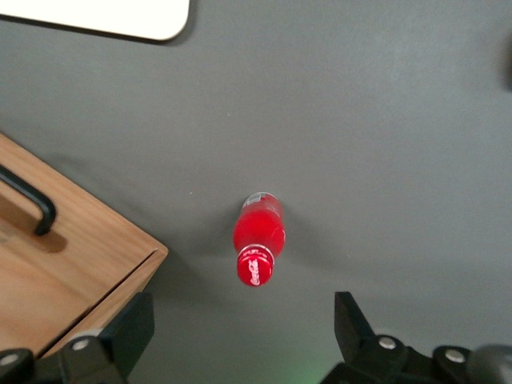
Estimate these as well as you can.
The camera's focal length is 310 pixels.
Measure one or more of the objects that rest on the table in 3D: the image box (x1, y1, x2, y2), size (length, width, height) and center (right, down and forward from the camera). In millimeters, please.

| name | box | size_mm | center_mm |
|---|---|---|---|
| red bottle | [233, 193, 286, 286] | [47, 36, 191] | [4, 32, 318] |

